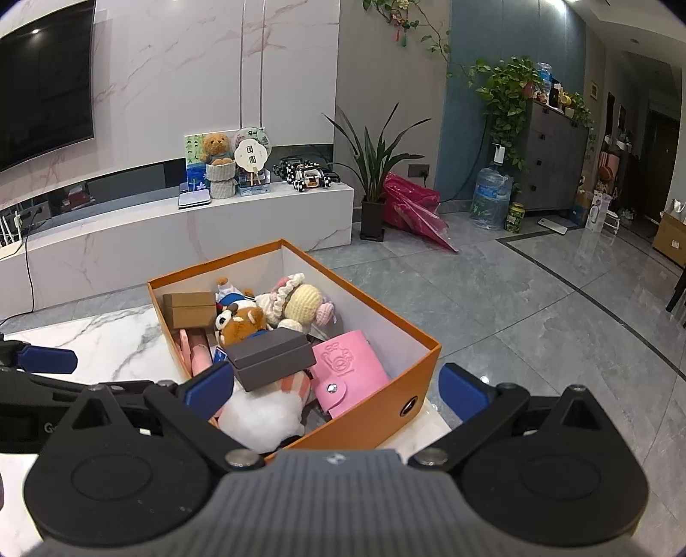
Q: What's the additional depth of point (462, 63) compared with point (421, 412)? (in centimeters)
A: approx. 112cm
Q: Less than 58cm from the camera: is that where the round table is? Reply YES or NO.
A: can't see any round table
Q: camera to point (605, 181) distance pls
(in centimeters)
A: approx. 271cm
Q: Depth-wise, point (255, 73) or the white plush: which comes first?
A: the white plush
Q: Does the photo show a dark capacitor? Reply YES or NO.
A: NO
